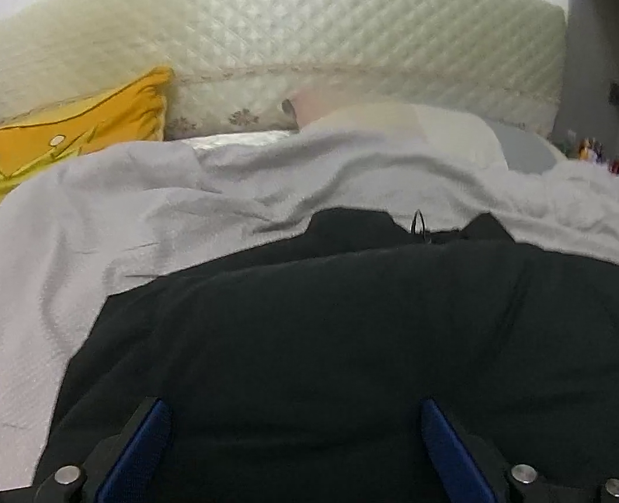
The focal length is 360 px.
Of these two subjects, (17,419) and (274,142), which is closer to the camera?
(17,419)

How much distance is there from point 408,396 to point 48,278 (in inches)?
14.28

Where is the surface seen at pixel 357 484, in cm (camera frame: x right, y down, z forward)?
(1.6, 7.1, 9.5)

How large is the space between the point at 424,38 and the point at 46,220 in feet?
2.979

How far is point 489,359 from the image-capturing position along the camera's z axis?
0.122m

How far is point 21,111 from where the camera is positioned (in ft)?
2.415

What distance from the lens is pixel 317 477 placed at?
97 mm

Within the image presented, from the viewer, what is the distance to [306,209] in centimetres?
43.3

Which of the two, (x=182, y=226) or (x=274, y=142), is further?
(x=274, y=142)

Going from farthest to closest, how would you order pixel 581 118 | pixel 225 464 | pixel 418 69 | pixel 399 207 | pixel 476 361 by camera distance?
pixel 581 118
pixel 418 69
pixel 399 207
pixel 476 361
pixel 225 464

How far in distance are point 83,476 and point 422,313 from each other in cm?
12.4

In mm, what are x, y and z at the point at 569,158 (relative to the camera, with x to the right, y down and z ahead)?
(858, -343, 949)

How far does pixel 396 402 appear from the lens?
11.2 cm

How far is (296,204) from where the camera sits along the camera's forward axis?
427 millimetres

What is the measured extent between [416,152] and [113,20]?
0.804 meters

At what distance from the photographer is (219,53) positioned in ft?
2.551

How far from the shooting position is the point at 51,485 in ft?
0.172

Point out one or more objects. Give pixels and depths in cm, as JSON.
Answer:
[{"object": "yellow pillow", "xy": [68, 144], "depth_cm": 62.7}, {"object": "large black padded garment", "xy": [389, 330], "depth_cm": 12.8}, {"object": "grey bedspread", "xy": [9, 284], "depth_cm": 29.3}, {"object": "quilted cream headboard", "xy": [278, 33], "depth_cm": 77.4}]
